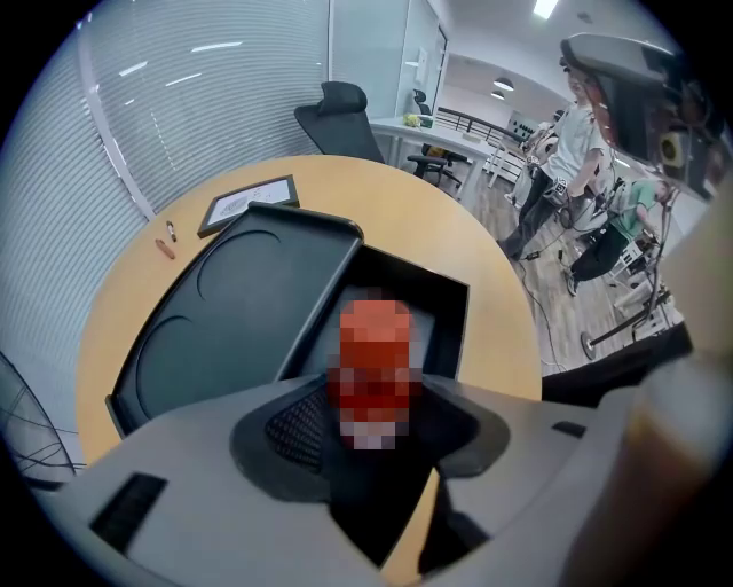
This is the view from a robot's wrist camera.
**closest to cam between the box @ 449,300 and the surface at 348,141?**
the box @ 449,300

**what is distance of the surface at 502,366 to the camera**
157 mm

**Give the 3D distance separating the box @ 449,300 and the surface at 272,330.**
158 mm

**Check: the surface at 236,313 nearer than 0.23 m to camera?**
yes

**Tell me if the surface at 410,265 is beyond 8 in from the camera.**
no

